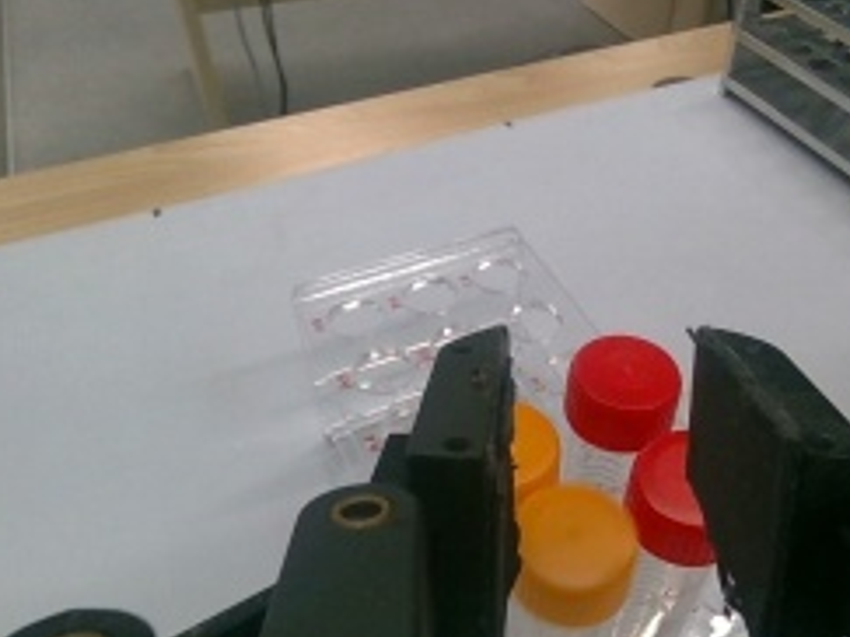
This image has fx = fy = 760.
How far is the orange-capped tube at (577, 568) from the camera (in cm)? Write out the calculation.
Real size: about 2.3 cm
Opposite edges: (572, 628), (584, 489)
Size in pixels = sqrt((584 - 572)^2 + (628 - 489)^2) = 140 px
Depth = focal length * real size / size in pixels = 760 * 2.3 / 140 = 12.5 cm
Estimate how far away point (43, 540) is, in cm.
25.2
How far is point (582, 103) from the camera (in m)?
0.506
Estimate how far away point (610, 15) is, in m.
2.190
